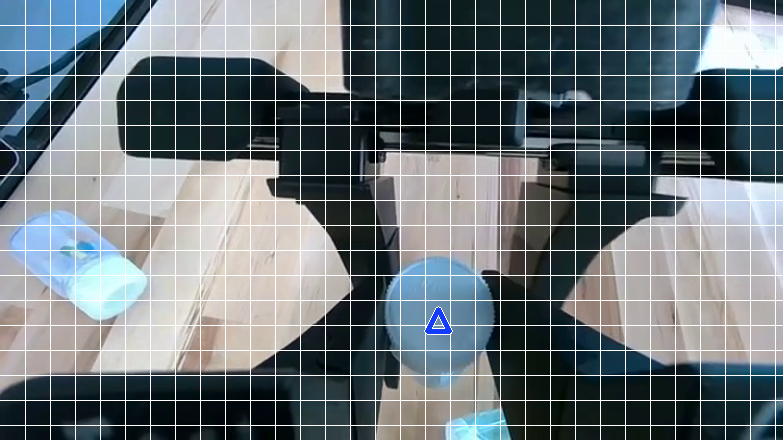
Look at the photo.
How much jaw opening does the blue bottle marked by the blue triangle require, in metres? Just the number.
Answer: 0.027
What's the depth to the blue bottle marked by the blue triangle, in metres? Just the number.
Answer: 0.088
